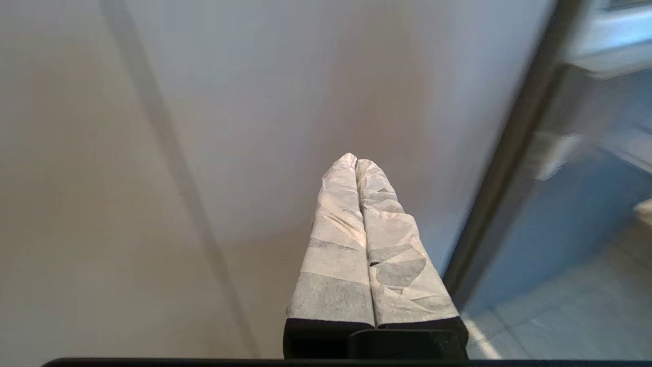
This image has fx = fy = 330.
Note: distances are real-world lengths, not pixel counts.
The vector from the point at (154,93) to the point at (33,212) has a length of 17.6 cm.
The camera is separated from the point at (154,93) by 31.7 cm.
Of the point at (609,100) and the point at (33,212), the camera is farther from the point at (609,100).
Looking at the point at (375,29) and the point at (523,72), the camera sits closer to the point at (375,29).
In this image, the depth of the point at (20,109) is roughly 28.1 cm.
The depth of the point at (90,83) is 28.9 cm.
